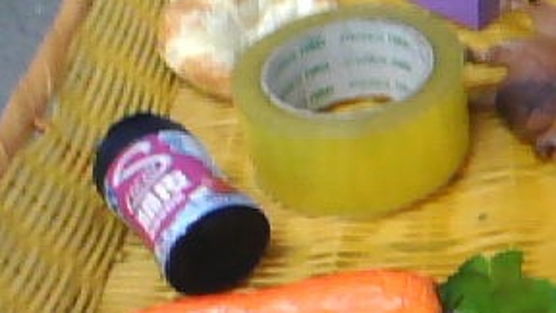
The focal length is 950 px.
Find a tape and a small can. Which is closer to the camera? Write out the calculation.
Tape: at (342, 87), depth ≈ 49.6 cm
Small can: at (205, 232), depth ≈ 37.9 cm
Compare the depths: 37.9 < 49.6
Answer: small can
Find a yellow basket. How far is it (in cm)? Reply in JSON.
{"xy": [27, 263], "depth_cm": 38.0}
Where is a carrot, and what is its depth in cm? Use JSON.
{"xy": [367, 310], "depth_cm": 35.0}
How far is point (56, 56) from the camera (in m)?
0.456
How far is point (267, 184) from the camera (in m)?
0.447
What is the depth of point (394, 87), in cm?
49.2
